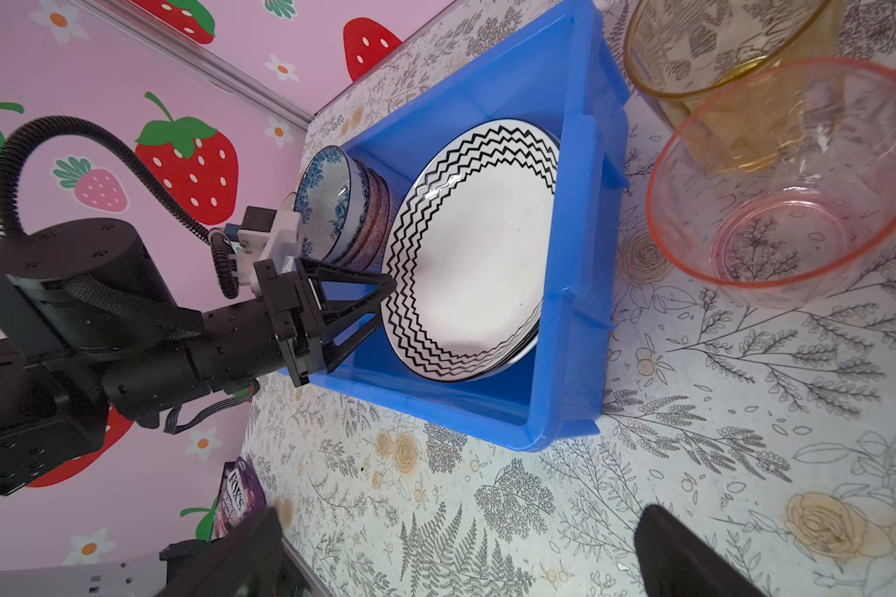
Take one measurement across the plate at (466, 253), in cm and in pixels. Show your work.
Actual size ≈ 20.6 cm
Opposite edges: (450, 381), (480, 124)
Apparent size = sqrt((480 - 450)^2 + (381 - 124)^2) = 259 px
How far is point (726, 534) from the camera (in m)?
0.20
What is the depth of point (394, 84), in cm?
56.2
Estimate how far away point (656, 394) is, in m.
0.23
